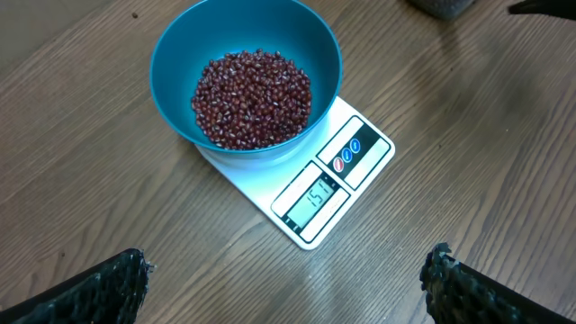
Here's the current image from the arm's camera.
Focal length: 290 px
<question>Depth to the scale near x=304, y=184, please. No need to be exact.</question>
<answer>30 cm</answer>
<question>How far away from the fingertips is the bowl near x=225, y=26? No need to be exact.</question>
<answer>28 cm</answer>
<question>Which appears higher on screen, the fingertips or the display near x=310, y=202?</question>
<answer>The display near x=310, y=202</answer>
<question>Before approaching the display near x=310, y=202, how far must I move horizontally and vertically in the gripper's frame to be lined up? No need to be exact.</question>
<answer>Right by 2 cm, then down by 10 cm</answer>
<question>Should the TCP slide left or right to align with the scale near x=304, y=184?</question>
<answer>Right</answer>
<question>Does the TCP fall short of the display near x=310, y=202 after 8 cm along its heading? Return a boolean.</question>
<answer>True</answer>
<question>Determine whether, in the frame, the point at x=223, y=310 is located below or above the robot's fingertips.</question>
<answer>Below</answer>
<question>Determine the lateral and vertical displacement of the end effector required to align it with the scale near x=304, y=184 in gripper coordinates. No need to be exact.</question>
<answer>Right by 1 cm, then down by 8 cm</answer>
